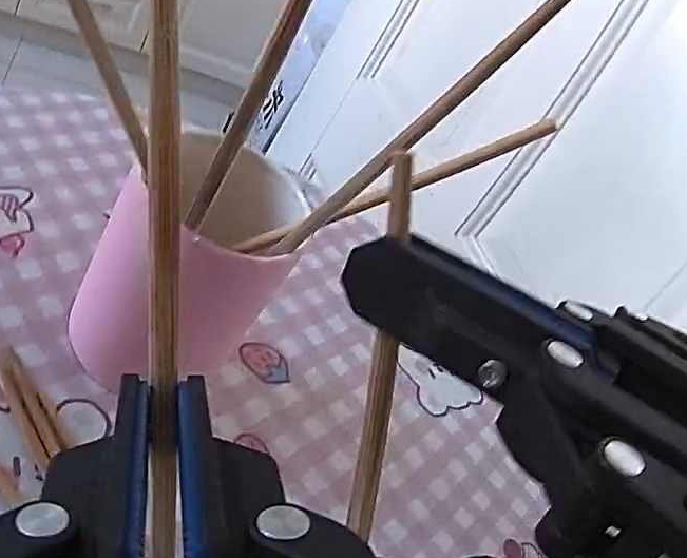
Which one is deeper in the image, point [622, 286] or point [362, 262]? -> point [622, 286]
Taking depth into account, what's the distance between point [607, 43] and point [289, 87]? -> about 35 inches
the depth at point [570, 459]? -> about 4 inches
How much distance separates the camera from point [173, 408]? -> about 5 inches
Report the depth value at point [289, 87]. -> about 53 inches
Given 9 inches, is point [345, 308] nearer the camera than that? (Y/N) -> N
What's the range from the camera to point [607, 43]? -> about 22 inches
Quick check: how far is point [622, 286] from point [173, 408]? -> about 20 inches
